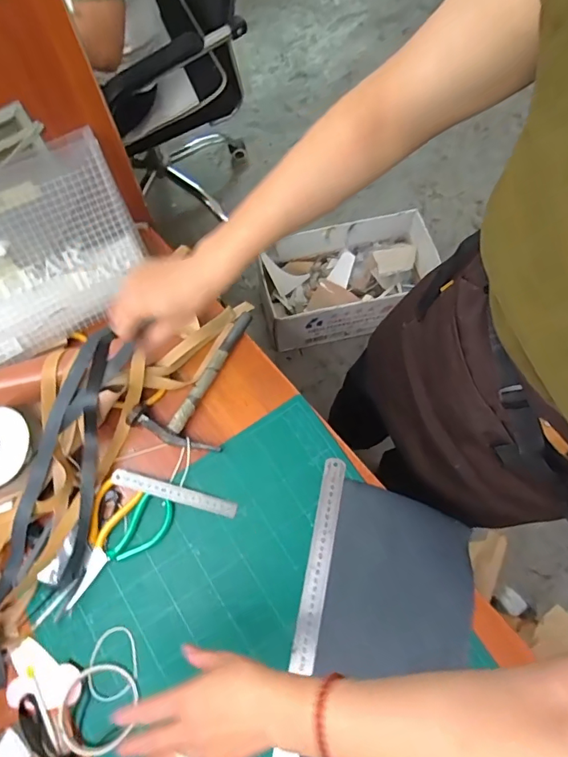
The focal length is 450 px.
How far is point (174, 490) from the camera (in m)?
0.604
